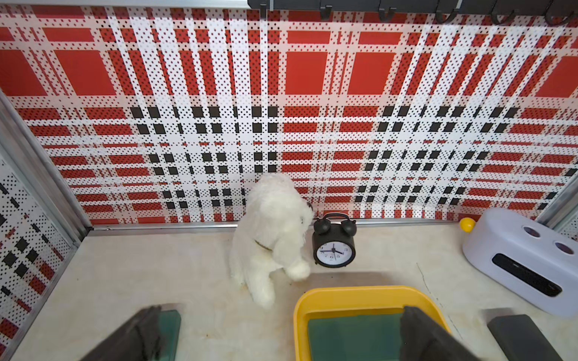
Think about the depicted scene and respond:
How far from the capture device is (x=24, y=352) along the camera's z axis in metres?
0.397

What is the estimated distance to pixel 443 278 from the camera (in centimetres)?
55.0

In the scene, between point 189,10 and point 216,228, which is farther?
point 216,228

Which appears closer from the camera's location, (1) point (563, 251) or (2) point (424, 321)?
(2) point (424, 321)

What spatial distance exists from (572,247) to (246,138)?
0.639m

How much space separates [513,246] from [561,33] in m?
0.351

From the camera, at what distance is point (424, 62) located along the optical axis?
0.449 m

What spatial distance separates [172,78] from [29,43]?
20.5 centimetres

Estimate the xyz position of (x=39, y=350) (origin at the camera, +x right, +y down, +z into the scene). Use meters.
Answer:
(-0.412, 0.263, 0.399)

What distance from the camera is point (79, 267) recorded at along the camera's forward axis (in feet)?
1.665

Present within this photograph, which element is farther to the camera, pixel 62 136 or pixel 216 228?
pixel 216 228

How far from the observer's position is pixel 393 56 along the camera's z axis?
0.436 metres

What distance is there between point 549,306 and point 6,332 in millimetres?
1006

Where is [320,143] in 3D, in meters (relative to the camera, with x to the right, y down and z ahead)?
(0.067, -0.074, 0.541)

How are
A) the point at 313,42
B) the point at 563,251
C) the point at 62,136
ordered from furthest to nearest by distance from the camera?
1. the point at 563,251
2. the point at 62,136
3. the point at 313,42

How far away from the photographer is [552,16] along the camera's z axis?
375 mm

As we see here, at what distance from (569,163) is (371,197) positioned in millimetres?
449

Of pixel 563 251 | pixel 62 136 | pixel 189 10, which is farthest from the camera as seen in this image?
pixel 563 251

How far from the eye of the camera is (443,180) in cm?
64.3

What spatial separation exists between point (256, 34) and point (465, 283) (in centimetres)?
60.8

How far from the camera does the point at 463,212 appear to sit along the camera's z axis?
0.706m

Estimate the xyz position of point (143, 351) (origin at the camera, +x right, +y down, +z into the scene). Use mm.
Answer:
(-51, 56, 86)

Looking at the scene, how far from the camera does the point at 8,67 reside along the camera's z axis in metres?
0.378
